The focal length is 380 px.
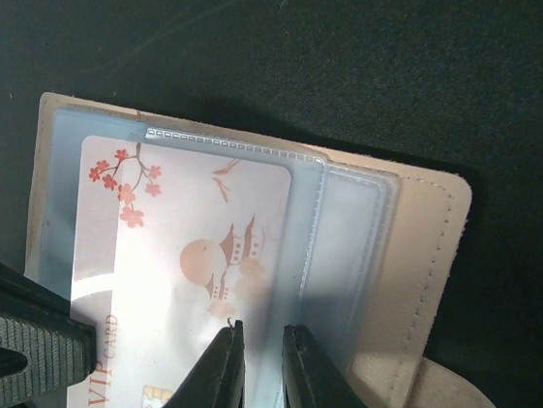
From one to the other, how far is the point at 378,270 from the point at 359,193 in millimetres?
18

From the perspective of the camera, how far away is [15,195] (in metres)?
0.175

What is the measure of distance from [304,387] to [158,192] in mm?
60

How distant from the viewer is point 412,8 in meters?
0.087

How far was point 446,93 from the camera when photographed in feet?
0.275

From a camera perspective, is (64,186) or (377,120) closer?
(377,120)

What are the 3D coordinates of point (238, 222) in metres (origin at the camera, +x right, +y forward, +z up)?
(-0.008, 0.096, -0.005)

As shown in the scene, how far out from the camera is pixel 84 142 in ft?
0.325

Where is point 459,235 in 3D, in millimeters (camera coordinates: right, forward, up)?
(39, 79, -6)

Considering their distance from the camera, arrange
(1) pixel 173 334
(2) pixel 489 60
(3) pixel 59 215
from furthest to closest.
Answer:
1. (3) pixel 59 215
2. (1) pixel 173 334
3. (2) pixel 489 60

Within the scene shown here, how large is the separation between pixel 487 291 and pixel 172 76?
0.107 meters

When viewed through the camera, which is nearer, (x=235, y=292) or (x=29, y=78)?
(x=235, y=292)

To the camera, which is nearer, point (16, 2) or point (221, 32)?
point (221, 32)

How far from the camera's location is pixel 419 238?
0.083 m

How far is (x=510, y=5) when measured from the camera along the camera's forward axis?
0.256 ft

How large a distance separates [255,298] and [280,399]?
0.028 metres

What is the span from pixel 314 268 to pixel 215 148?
39 millimetres

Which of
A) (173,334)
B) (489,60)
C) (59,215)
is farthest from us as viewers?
(59,215)

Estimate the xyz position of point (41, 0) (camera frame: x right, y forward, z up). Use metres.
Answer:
(-0.100, 0.160, 0.088)

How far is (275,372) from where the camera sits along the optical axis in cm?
9.9

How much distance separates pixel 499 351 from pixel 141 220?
3.46 inches

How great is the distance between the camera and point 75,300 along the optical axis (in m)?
0.105

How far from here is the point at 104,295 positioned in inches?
4.06
